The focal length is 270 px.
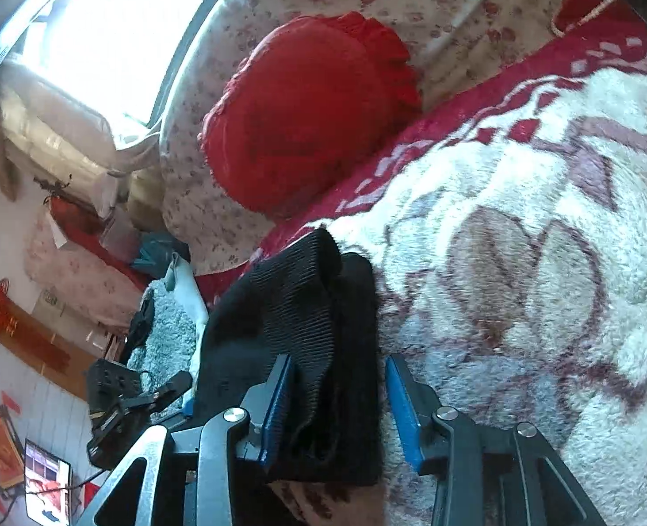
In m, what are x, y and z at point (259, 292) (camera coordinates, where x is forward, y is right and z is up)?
(0.151, -0.036, -0.016)

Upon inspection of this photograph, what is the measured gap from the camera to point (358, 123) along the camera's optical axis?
34.9 cm

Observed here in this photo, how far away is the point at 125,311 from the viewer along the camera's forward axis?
1.35 meters

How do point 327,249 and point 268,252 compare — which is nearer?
point 327,249

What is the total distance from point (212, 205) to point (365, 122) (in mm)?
545

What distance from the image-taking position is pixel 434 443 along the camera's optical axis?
0.06 meters

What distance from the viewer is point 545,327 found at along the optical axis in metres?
0.07

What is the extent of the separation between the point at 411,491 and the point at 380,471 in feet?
0.06

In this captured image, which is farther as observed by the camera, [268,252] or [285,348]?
[268,252]

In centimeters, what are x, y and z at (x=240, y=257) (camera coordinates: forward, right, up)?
(72.3, -22.6, 1.9)

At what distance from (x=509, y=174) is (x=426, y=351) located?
9.9 centimetres

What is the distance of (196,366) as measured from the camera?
1.461 ft

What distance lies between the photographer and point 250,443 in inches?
2.47

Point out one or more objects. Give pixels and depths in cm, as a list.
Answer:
- floral quilt (193,192): 79.3 cm
- red pillow (308,113): 35.2 cm

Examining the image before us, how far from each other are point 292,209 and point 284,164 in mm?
92

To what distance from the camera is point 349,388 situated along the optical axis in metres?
0.11

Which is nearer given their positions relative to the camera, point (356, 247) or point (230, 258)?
point (356, 247)

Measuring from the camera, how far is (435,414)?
0.07 meters
